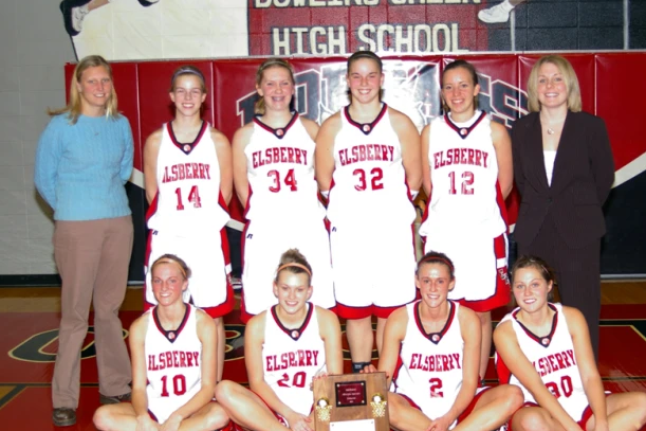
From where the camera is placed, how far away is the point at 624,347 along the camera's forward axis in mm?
4882

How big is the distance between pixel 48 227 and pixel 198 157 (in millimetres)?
4061

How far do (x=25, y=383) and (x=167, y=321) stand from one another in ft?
4.59

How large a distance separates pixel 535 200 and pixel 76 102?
234cm

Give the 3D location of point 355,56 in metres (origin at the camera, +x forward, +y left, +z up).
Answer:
(3.79, -0.16, 0.79)

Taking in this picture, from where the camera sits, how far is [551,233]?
3628 mm

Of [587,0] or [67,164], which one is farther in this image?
[587,0]

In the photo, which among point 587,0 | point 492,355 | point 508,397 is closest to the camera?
point 508,397

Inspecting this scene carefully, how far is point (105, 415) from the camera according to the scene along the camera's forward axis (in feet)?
11.4

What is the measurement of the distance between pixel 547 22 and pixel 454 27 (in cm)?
84

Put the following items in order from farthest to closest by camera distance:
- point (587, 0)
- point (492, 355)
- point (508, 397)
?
point (587, 0), point (492, 355), point (508, 397)

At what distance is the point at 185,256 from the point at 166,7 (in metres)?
3.90

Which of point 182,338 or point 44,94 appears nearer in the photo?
point 182,338

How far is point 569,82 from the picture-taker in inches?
142

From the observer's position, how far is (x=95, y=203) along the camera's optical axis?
12.7 feet

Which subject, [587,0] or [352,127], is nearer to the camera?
[352,127]

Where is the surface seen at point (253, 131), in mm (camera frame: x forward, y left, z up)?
(3909, 355, 426)

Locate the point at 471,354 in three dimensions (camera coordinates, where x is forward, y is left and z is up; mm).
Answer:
(3452, -670, -627)

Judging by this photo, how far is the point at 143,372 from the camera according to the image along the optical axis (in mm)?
3530

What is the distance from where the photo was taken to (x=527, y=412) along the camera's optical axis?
10.5 ft

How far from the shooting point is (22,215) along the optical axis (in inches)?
290

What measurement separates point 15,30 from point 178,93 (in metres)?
4.13

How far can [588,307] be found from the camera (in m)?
3.59
